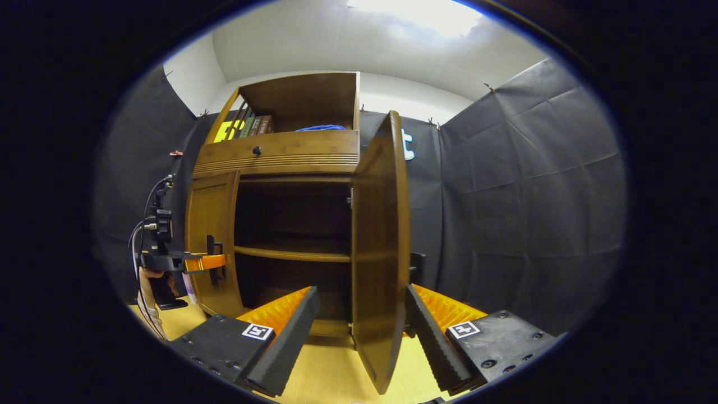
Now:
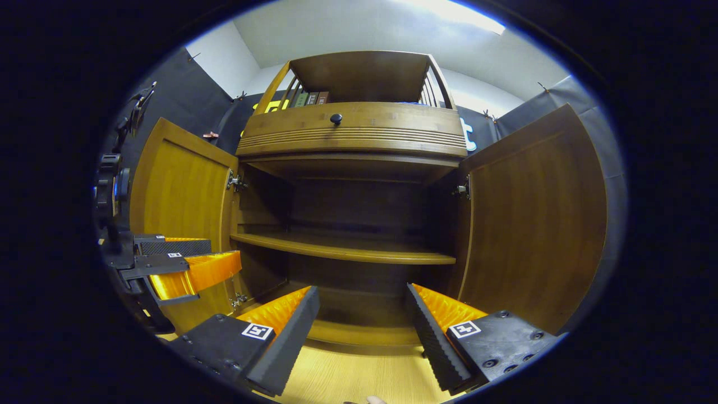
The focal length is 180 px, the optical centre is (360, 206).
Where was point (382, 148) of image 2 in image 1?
[288, 172]
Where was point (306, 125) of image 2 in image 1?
[238, 156]
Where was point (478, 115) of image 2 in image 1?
[422, 123]
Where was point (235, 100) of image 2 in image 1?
[199, 118]
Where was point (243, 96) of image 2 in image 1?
[205, 115]
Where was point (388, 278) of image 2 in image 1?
[323, 278]
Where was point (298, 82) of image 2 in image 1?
[247, 105]
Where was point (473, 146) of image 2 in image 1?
[411, 155]
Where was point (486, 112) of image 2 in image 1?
[430, 120]
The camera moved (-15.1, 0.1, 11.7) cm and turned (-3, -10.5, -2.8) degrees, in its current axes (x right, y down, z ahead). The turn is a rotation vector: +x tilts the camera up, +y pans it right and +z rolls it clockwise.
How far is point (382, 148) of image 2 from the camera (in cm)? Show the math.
In image 1: (288, 172)
Lens distortion: too large to triangulate
Depth by eye ≈ 35.0 cm
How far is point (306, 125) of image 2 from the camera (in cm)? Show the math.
In image 1: (238, 156)
Lens distortion: too large to triangulate
Depth by eye ≈ 37.8 cm
